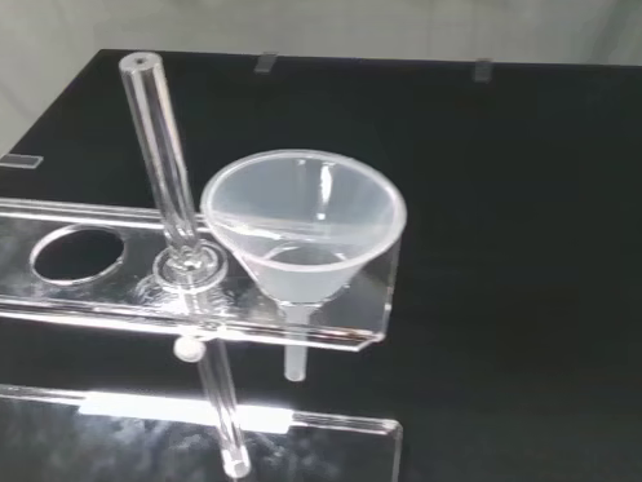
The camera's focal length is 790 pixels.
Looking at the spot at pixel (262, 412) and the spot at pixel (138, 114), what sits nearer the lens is the spot at pixel (138, 114).
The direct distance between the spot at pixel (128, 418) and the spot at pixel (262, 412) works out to 0.091m.
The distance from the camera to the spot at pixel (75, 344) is 0.595m.
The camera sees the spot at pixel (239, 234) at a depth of 0.352m.
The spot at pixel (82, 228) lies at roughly 0.407m from the camera.
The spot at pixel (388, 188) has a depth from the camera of 0.357m.
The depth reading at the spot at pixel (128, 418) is 0.535m.
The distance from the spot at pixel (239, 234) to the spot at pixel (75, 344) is 0.295m.
